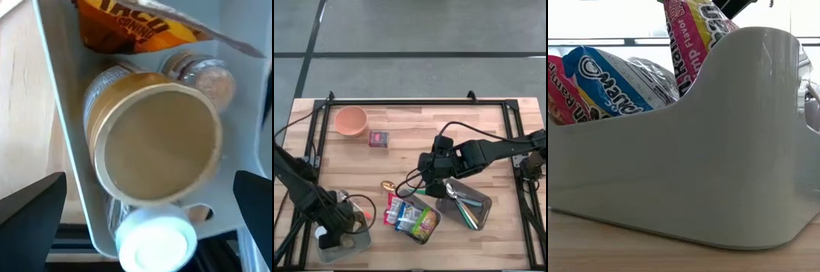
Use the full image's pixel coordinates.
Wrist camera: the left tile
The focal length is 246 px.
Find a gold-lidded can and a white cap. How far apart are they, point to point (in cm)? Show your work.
Gold-lidded can: pixel (155, 144), depth ≈ 11.7 cm
White cap: pixel (155, 241), depth ≈ 12.9 cm
Gap in the image plane ≈ 5.2 cm
Depth gap = 12.9 - 11.7 = 1.2 cm
Total distance = sqrt(gap in the image plane^2 + depth gap^2) = sqrt(5.2^2 + 1.2^2) = 5.3 cm
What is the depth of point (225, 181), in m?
0.20
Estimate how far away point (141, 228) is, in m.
0.12
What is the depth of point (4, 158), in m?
0.21
